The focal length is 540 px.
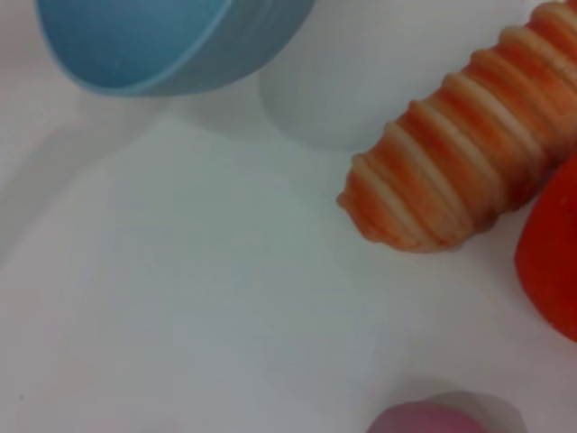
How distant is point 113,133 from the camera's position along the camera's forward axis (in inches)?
15.82

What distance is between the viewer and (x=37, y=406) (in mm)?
328

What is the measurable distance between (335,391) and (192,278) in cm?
11.0

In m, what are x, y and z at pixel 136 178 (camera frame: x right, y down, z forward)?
(-0.107, -0.027, 0.371)

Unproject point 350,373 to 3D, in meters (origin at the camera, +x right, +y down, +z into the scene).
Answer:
(0.026, 0.071, 0.252)

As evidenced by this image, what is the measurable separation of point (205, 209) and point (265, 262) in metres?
0.060

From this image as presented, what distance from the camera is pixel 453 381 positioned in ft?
0.758

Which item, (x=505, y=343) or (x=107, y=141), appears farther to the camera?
(x=107, y=141)

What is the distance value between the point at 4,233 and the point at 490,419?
36.0 cm

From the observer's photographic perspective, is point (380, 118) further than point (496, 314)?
Yes

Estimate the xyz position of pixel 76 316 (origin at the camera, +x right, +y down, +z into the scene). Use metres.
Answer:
(-0.137, 0.062, 0.344)

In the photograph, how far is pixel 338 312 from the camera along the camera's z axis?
265mm

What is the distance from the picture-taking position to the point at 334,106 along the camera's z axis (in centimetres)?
31.9

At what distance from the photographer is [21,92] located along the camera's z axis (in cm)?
48.3

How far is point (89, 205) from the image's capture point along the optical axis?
0.381 metres

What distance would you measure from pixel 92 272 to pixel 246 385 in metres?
0.142

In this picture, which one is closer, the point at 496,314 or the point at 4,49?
the point at 496,314

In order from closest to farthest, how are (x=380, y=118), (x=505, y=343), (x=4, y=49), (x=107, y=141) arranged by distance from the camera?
(x=505, y=343), (x=380, y=118), (x=107, y=141), (x=4, y=49)

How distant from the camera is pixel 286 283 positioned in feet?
0.935

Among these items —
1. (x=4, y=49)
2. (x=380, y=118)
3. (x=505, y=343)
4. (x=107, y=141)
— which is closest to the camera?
(x=505, y=343)

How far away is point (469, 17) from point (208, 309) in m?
0.214

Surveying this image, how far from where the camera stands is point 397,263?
263 millimetres

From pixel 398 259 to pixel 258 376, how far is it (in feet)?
0.295
